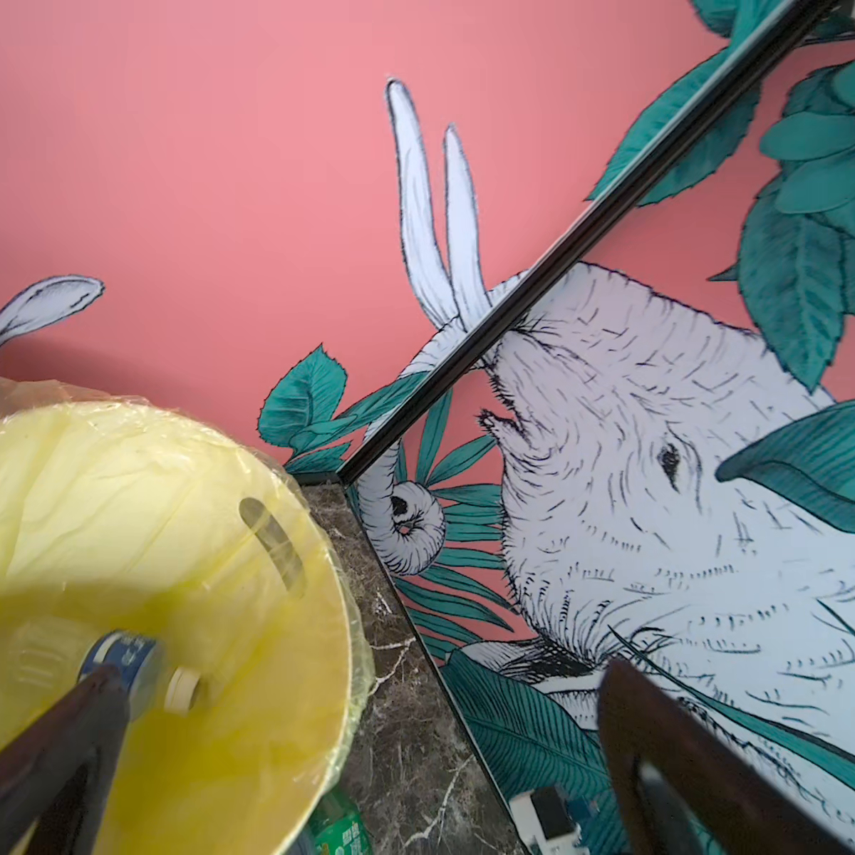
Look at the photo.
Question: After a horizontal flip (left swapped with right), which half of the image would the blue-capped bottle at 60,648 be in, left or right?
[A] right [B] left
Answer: [A] right

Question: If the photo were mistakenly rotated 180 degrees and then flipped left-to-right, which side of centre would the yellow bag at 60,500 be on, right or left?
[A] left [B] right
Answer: [A] left

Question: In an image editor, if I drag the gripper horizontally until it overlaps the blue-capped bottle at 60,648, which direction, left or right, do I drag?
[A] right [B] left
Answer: [B] left

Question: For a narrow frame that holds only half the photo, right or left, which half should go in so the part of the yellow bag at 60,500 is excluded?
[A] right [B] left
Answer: [A] right

